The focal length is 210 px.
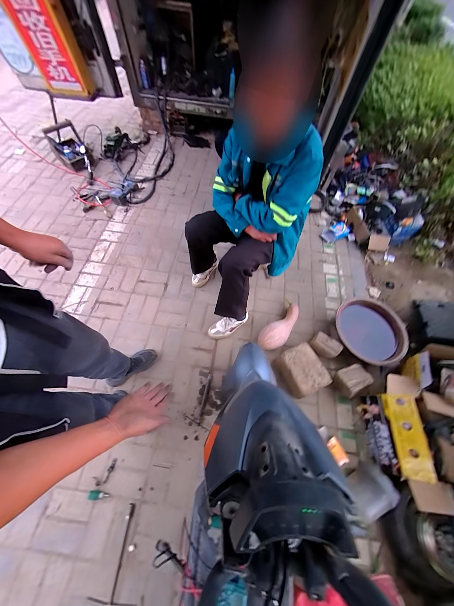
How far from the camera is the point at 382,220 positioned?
152.7 cm

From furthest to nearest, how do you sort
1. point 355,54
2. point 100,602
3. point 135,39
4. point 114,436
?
point 135,39, point 355,54, point 100,602, point 114,436

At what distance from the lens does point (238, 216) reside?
3.360ft

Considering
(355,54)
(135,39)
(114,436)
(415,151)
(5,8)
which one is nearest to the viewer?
(114,436)

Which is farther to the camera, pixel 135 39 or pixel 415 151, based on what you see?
pixel 415 151

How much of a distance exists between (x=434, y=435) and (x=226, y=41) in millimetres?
2494

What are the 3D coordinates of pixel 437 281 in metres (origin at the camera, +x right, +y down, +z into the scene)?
(1.515, -0.152, 1.501)

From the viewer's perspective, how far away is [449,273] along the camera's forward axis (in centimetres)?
151.1

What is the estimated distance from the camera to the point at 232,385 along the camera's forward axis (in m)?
0.860

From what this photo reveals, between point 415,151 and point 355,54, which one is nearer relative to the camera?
point 355,54

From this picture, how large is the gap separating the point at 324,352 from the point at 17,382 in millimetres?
1226

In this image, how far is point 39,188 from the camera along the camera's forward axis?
65.84 inches

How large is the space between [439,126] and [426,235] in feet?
2.431

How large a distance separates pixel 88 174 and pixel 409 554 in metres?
2.855

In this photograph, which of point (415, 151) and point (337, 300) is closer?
point (337, 300)

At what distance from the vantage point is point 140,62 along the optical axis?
1.519 m

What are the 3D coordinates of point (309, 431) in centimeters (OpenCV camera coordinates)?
(15.8, 24.5, 39.9)

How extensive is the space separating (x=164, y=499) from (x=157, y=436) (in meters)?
0.243

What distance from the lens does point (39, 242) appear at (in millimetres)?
445

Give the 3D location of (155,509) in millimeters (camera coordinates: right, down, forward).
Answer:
(-307, 887, 896)

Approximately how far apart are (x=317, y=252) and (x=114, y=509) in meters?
1.860

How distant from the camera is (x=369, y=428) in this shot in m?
1.026

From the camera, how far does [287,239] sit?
1034mm
